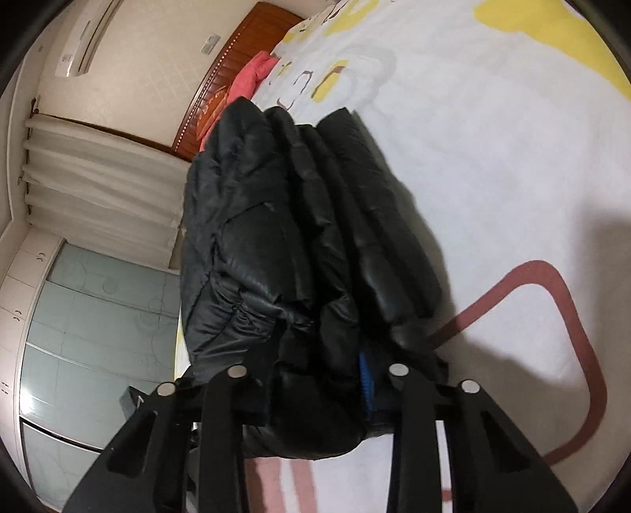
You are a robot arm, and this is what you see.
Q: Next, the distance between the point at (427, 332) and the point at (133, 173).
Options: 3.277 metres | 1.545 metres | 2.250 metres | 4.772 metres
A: 2.250 metres
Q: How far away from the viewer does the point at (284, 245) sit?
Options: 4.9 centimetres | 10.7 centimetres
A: 10.7 centimetres
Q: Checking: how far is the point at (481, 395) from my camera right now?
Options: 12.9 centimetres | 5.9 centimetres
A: 5.9 centimetres
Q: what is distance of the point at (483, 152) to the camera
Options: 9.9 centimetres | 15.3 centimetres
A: 9.9 centimetres
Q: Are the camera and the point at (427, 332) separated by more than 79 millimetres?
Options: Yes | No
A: Yes
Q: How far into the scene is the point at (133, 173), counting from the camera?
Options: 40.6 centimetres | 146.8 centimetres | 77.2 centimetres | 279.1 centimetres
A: 146.8 centimetres
